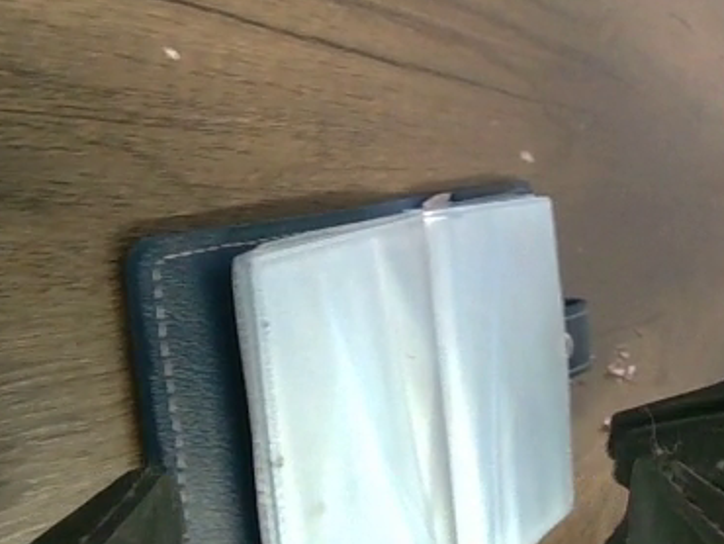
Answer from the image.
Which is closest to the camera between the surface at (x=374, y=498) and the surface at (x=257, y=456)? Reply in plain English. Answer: Looking at the surface at (x=374, y=498) and the surface at (x=257, y=456), what sits nearer the lens is the surface at (x=257, y=456).
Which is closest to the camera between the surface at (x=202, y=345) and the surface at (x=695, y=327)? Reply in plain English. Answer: Looking at the surface at (x=202, y=345) and the surface at (x=695, y=327), what sits nearer the lens is the surface at (x=202, y=345).
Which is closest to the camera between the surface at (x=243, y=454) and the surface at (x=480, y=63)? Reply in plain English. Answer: Looking at the surface at (x=243, y=454) and the surface at (x=480, y=63), what sits nearer the lens is the surface at (x=243, y=454).
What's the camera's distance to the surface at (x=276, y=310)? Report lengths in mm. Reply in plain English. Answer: The surface at (x=276, y=310) has a depth from the camera of 132 mm.
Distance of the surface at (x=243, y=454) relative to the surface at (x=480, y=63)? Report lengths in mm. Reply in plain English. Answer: A string stretched from the surface at (x=480, y=63) to the surface at (x=243, y=454) would measure 142 mm.
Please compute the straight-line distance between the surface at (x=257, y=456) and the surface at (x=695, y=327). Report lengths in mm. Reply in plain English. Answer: The segment joining the surface at (x=257, y=456) and the surface at (x=695, y=327) has a length of 413 mm.
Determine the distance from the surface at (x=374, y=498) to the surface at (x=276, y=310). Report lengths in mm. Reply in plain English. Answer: From the surface at (x=374, y=498) to the surface at (x=276, y=310) it is 48 mm.
